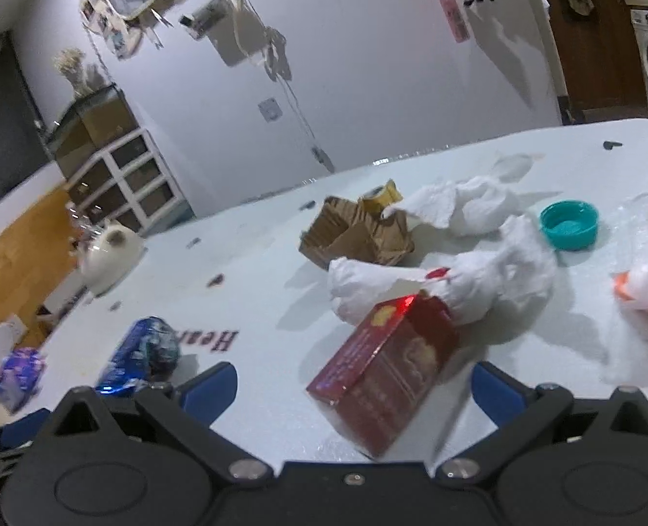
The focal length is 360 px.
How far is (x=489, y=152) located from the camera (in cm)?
42.1

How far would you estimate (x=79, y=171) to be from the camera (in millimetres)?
970

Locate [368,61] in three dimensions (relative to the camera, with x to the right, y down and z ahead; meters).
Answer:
(0.089, -0.450, 0.715)

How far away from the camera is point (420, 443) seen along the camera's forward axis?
0.566 feet

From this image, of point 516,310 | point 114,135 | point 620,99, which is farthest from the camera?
point 620,99

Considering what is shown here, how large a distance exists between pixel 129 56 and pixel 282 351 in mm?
1126

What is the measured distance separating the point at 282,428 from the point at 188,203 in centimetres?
112.5

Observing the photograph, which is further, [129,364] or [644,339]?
[129,364]

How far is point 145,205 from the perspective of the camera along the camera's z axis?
1.053 meters

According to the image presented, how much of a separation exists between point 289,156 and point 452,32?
0.534 m

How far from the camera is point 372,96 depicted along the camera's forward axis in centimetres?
76.5

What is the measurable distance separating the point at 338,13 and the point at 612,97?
8.542ft

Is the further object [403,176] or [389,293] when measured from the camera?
[403,176]

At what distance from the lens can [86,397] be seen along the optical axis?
7.2 centimetres

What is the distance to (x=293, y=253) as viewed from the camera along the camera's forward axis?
0.431m

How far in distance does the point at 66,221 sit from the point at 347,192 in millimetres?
1373

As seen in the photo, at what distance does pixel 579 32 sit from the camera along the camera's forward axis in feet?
5.716

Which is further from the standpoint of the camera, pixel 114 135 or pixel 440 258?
pixel 114 135

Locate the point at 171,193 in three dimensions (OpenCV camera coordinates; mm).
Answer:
(-527, -241, 1157)

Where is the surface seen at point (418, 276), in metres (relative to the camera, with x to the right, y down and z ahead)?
(0.058, 0.008, 0.218)

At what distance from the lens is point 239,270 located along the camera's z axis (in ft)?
1.521

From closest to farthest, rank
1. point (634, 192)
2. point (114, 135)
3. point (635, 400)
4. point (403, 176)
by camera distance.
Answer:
1. point (635, 400)
2. point (634, 192)
3. point (403, 176)
4. point (114, 135)

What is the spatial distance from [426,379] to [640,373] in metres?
0.125
